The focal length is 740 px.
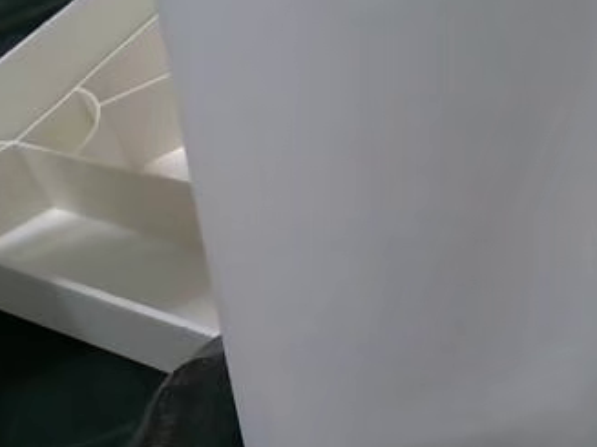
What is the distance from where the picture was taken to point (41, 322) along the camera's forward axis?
26.0 cm

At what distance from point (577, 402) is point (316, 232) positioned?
2.4 cm

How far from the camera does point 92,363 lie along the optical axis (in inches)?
9.83

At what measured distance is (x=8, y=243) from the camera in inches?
11.29

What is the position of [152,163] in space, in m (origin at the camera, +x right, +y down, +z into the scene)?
(-0.061, -0.025, 0.321)

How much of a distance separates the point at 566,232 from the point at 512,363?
1.0 centimetres

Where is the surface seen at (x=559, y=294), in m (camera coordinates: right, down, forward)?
(0.019, 0.005, 0.052)

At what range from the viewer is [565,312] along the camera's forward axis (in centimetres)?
5.3

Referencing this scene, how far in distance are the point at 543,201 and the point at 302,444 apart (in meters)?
0.026

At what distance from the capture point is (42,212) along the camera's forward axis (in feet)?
0.990

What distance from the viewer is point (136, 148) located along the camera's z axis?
320mm

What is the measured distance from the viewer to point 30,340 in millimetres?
260

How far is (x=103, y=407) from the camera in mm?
237

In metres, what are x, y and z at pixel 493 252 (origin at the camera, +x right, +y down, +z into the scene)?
(0.014, 0.002, 0.051)

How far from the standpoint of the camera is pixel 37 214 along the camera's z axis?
0.985 ft
